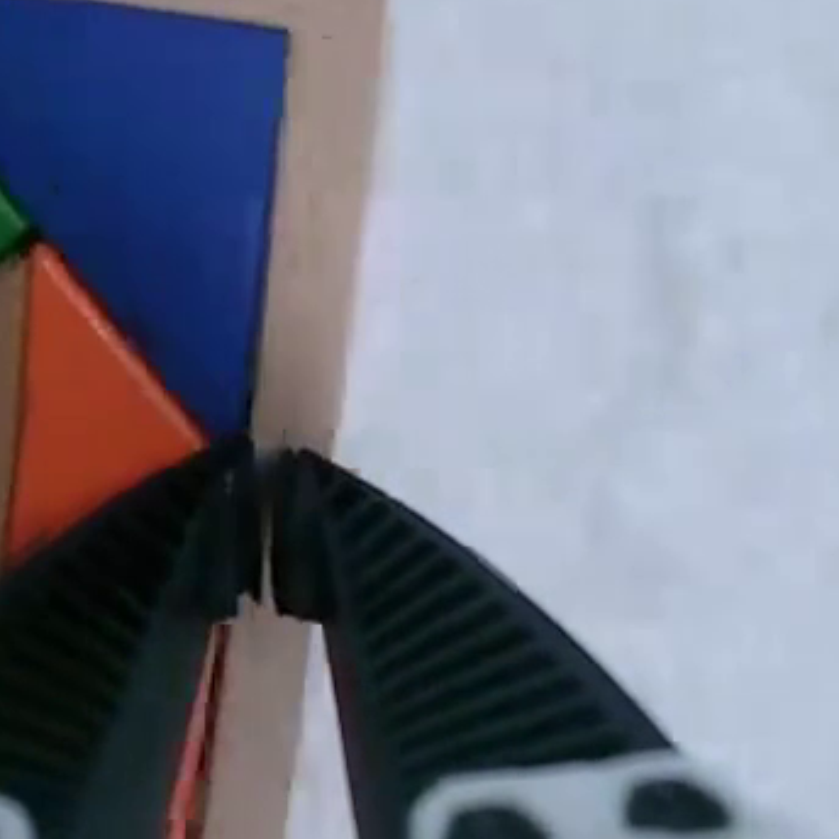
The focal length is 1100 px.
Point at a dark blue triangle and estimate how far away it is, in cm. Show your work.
Position in the image: (123, 123)
Edge pixels: (26, 210), (246, 28)
Size in the image = sqrt((246 - 26)^2 + (210 - 28)^2) = 286 px
Physical size: about 3.1 cm
Depth = focal length * physical size / size in the image = 1100 * 3.1 / 286 = 11.9 cm
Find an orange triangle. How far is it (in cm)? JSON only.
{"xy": [101, 423], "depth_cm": 12.0}
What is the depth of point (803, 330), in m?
0.129
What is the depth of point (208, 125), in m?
0.116
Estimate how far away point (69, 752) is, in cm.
8.4
